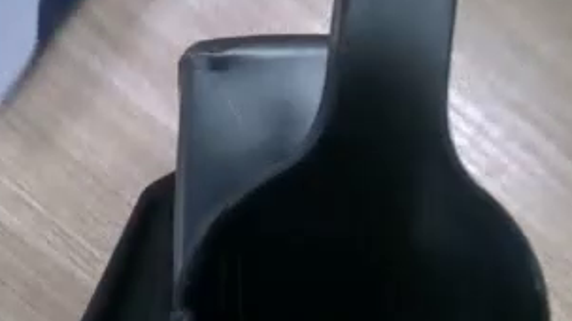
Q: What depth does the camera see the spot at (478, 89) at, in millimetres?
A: Around 234 millimetres.
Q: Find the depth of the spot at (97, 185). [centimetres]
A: Around 22.0 centimetres.
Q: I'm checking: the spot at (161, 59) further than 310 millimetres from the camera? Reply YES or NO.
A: NO.
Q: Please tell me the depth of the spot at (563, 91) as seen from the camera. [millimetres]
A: Around 237 millimetres.
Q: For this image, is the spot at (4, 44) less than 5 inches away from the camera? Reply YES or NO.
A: NO.
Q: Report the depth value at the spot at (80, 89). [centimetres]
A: Around 22.3 centimetres.
